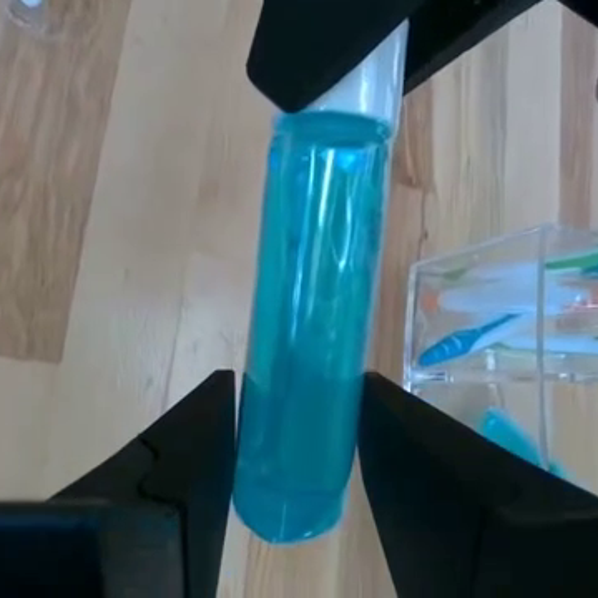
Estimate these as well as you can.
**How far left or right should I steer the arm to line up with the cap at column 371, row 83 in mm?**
right by 10

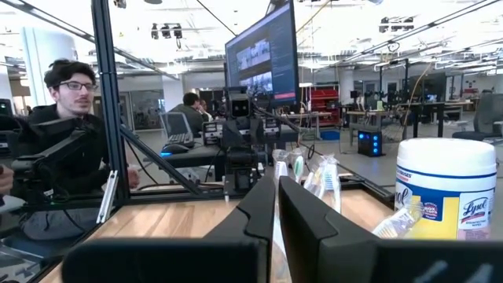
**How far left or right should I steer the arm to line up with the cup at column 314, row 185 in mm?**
right by 87

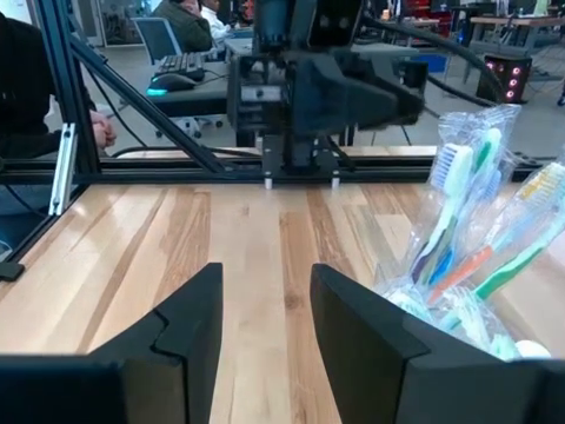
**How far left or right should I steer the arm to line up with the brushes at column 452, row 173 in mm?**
right by 134

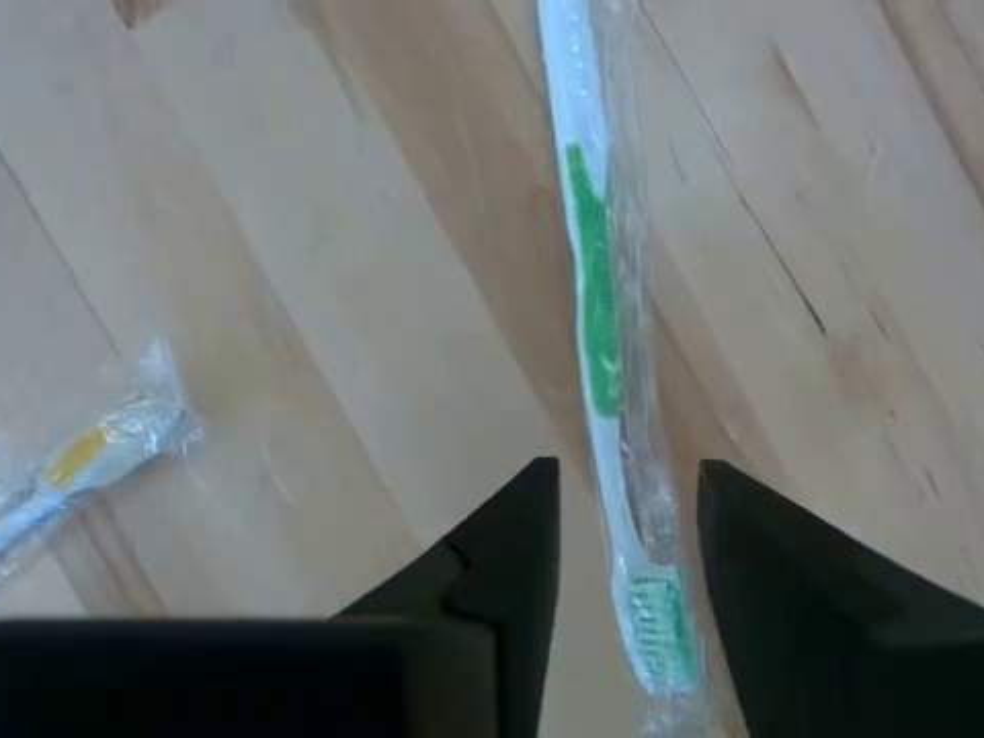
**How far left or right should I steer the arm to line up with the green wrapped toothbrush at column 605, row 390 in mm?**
left by 1

